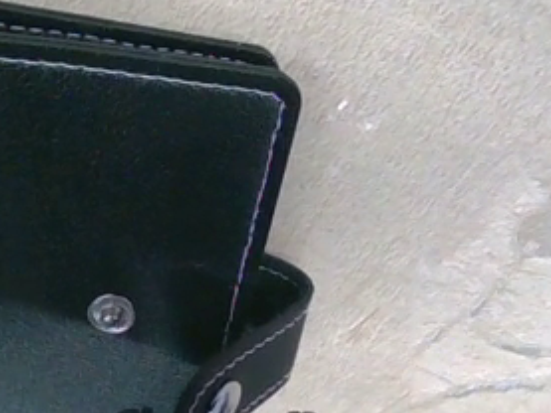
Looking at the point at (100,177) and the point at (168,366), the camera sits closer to the point at (100,177).
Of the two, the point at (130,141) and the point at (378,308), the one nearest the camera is the point at (130,141).
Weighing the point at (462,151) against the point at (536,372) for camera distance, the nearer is the point at (462,151).
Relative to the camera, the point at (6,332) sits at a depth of 159 mm.
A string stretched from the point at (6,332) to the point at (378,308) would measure 78 mm.
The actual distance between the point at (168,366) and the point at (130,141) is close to 48 mm.
